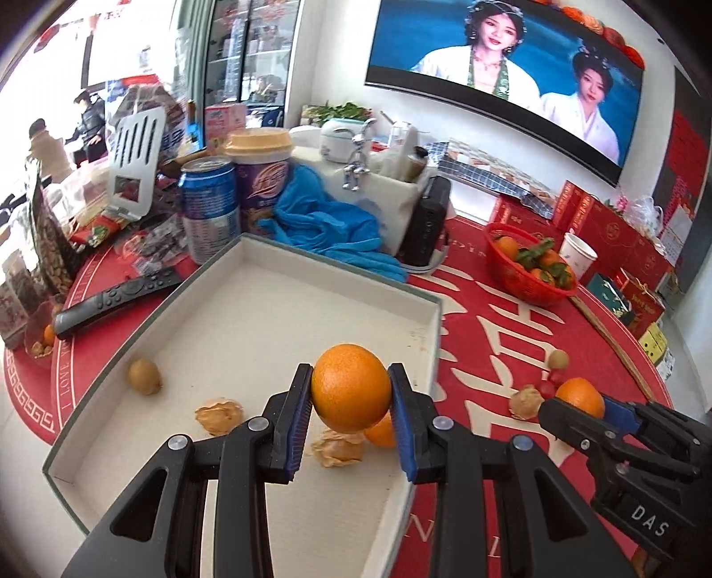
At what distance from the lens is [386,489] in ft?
0.470

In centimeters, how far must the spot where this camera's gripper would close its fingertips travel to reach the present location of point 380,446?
5.9

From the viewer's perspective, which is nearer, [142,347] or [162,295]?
[142,347]

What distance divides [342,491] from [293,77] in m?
2.084

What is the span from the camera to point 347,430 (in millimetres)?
98

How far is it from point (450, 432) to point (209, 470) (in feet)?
0.241

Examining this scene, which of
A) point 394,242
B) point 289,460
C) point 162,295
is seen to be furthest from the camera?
point 394,242

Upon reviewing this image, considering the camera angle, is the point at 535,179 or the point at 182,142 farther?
the point at 535,179

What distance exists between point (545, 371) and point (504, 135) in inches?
70.55

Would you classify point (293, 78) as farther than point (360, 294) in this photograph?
Yes

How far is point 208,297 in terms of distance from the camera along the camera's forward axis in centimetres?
23.3

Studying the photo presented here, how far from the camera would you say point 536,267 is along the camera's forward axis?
30.0cm

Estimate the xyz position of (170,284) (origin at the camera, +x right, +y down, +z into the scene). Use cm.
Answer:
(-17.8, -1.9, 23.1)

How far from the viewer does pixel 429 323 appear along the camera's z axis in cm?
25.0

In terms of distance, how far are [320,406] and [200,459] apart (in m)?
0.049

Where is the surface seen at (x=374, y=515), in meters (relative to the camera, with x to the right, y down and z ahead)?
(0.015, 0.129, 0.129)

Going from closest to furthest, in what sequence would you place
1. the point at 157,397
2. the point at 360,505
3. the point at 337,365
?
the point at 337,365, the point at 360,505, the point at 157,397

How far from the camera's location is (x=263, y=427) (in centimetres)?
7.5

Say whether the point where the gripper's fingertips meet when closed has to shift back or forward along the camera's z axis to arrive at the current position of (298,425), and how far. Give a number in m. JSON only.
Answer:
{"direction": "back", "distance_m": 0.049}

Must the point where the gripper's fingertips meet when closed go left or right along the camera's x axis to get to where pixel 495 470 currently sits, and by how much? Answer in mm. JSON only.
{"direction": "right", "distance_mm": 44}

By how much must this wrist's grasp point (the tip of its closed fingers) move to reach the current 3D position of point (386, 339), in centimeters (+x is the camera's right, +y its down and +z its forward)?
(3.3, -0.3, 10.4)

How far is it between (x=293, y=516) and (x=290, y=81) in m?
2.085

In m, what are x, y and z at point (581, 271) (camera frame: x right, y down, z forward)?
(0.400, -0.055, 0.341)

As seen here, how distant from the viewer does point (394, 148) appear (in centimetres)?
26.5

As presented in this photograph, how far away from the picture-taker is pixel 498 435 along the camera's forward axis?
0.588ft

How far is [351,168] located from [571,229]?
4.834 feet

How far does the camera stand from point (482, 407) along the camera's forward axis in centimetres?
19.8
